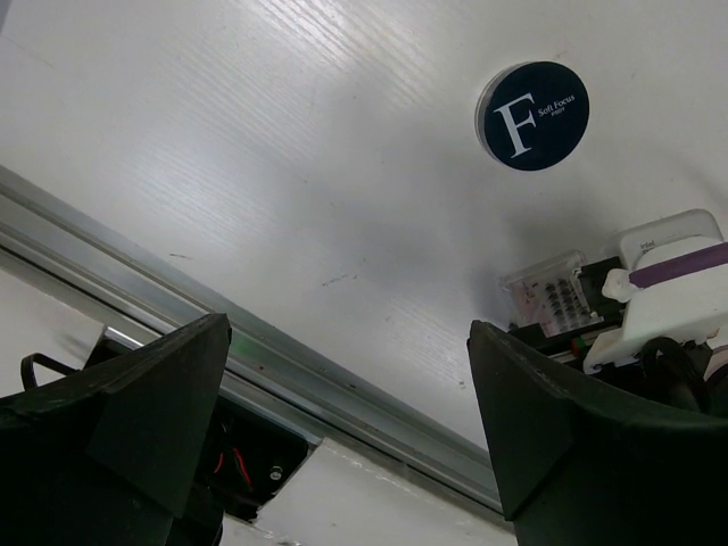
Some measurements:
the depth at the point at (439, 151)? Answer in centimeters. 30.0 centimeters
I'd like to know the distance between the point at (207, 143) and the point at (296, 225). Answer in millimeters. 80 millimeters
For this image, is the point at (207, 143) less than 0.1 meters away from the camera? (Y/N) N
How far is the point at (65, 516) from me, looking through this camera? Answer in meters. 0.072 meters
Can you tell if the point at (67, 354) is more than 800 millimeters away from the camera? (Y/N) N
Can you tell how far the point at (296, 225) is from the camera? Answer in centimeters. 32.1 centimeters
